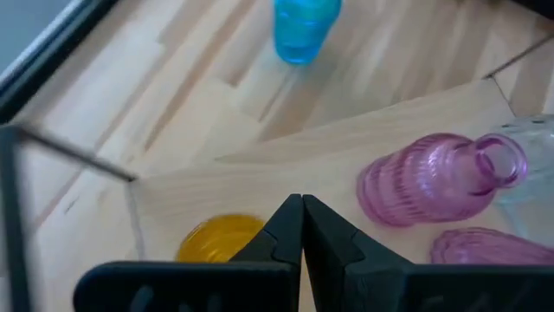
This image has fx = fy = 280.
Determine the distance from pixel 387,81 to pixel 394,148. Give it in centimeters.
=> About 11.6 centimeters
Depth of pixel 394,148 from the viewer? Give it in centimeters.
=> About 28.2 centimeters
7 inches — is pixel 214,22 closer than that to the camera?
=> No
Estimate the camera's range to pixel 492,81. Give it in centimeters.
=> About 31.7 centimeters
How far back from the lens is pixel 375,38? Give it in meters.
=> About 0.370 meters
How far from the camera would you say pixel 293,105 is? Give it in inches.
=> About 13.1 inches
